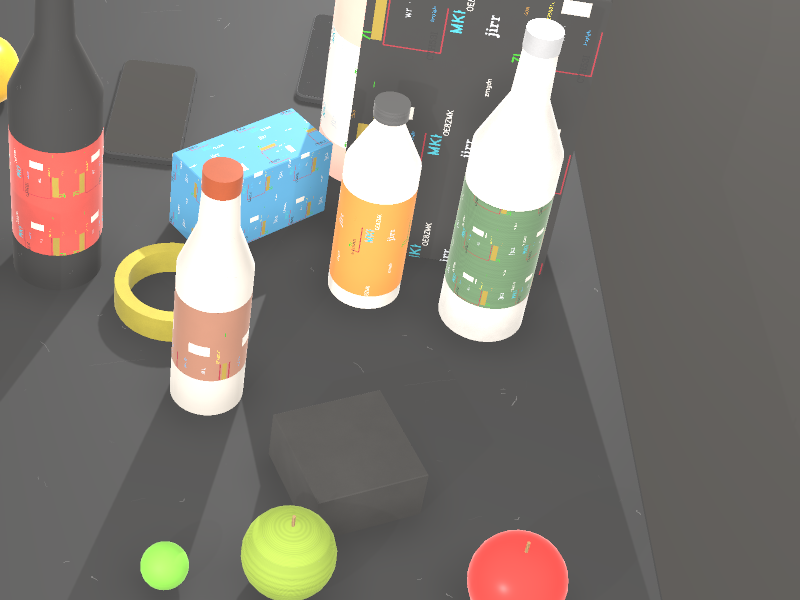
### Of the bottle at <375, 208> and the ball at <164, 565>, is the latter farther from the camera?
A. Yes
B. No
B

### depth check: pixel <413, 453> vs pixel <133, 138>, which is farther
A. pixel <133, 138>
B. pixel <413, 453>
A

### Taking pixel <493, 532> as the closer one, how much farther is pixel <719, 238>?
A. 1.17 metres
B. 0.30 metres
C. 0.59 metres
C

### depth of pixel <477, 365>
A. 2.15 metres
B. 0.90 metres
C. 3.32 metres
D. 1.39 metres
D

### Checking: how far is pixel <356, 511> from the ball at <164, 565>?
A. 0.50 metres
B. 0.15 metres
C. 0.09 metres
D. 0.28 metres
B

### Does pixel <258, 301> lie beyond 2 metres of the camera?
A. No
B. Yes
A

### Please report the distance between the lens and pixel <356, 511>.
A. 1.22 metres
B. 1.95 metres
A

